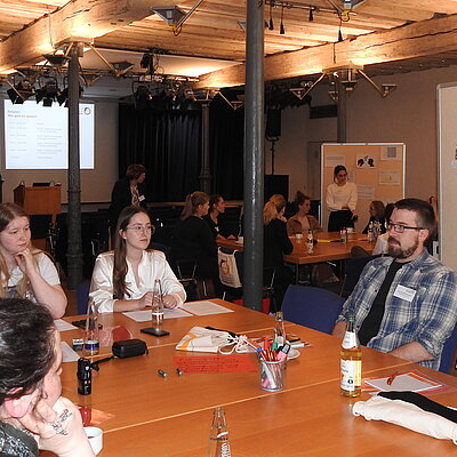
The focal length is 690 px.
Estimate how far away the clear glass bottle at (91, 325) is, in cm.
300.6
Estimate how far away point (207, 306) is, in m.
4.111
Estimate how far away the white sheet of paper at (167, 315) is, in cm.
391.6
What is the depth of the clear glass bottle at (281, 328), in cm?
311.9
